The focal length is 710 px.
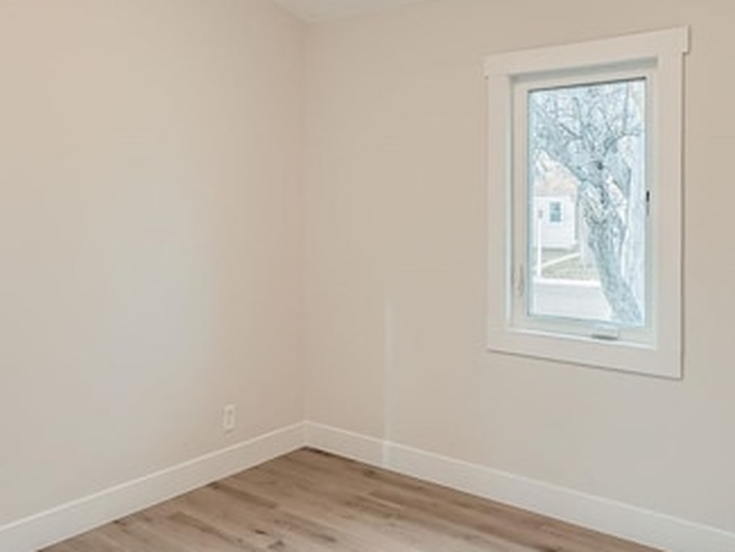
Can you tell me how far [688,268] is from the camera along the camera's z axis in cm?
291

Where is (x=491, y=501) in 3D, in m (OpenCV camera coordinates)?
(0.59, 1.05, 3.54)

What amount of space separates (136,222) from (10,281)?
0.64 m

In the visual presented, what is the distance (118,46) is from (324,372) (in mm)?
2106

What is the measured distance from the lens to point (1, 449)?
2.88 meters

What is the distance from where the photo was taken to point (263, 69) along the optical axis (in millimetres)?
3859

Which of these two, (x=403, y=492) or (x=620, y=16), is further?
(x=403, y=492)

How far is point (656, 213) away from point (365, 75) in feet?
5.57

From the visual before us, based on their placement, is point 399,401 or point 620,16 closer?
point 620,16

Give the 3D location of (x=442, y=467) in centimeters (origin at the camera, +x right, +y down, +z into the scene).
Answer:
(37, 95, 373)

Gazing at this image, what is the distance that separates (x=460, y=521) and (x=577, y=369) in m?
0.86

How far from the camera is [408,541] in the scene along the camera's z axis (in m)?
3.13

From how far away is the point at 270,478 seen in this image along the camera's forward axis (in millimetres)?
3817

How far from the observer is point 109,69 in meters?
3.10

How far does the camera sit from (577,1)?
10.1 feet

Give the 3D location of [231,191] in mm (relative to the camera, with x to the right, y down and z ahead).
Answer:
(-726, -462, 3754)

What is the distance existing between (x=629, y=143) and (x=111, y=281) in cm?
237

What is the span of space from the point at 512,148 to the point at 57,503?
2553 mm

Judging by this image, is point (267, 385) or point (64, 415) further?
point (267, 385)

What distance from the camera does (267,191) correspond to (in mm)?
3979

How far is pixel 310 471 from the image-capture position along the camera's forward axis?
3.92 metres
